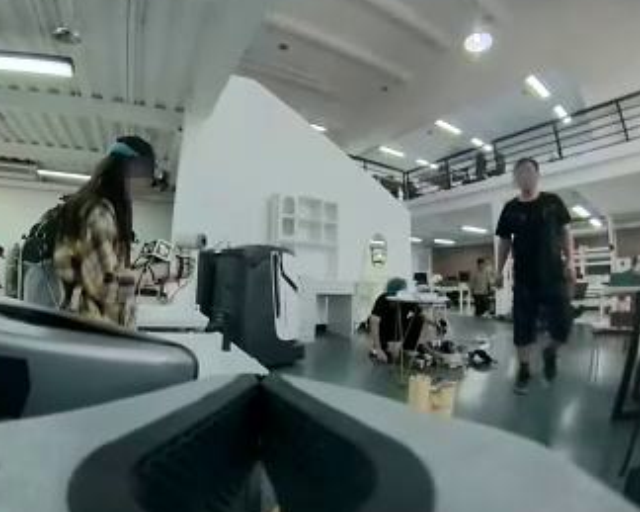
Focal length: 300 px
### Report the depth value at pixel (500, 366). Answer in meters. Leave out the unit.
2.65

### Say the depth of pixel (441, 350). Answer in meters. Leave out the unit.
2.94

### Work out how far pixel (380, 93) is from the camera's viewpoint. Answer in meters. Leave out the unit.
8.05

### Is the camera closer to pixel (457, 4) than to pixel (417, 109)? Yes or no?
yes

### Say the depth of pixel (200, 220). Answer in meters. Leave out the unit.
2.68

